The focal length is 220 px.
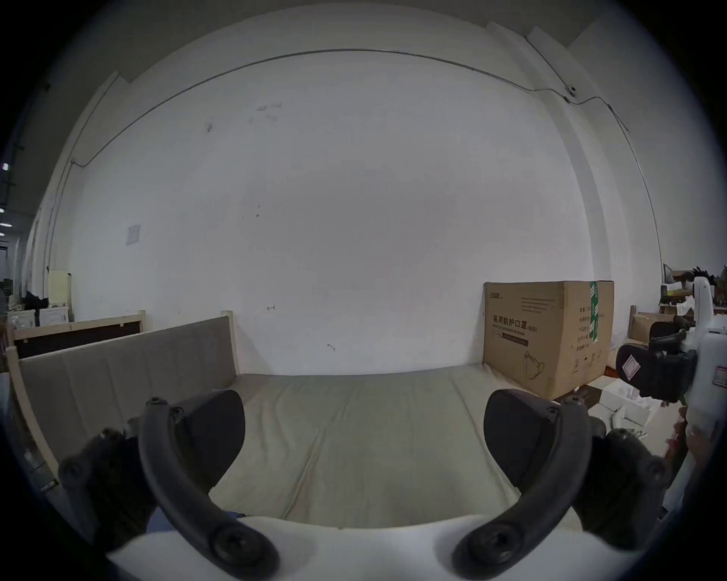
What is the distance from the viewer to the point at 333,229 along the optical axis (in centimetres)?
113.7

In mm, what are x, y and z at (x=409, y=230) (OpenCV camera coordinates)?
(253, -341, 1158)

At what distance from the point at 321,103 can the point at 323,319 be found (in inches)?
58.10

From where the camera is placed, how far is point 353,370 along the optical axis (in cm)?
115.2

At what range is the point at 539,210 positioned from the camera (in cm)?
118.9

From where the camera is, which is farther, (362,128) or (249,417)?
(362,128)

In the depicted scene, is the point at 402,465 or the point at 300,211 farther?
the point at 300,211

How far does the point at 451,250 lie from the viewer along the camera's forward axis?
1.171m

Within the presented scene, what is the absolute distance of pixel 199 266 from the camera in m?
1.086

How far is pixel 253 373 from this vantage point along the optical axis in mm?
1110

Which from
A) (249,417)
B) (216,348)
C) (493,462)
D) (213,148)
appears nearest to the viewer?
(493,462)

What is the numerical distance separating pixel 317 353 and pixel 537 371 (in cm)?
110.5

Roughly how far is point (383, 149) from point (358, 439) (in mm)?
1463

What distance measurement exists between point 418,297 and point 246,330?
39.28 inches

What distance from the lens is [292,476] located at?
39.8cm

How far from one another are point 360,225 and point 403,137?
68.3 centimetres

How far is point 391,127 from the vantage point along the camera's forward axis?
1137 millimetres

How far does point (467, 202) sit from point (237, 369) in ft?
5.650

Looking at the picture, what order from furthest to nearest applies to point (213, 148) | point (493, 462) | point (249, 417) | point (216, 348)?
point (213, 148)
point (216, 348)
point (249, 417)
point (493, 462)

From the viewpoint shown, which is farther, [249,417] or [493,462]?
[249,417]

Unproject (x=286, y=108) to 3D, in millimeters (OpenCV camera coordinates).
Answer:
(-549, -1301, 1098)

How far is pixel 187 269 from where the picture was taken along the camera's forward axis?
1.078 meters

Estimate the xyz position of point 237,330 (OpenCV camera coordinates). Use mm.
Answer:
(-737, 230, 1113)
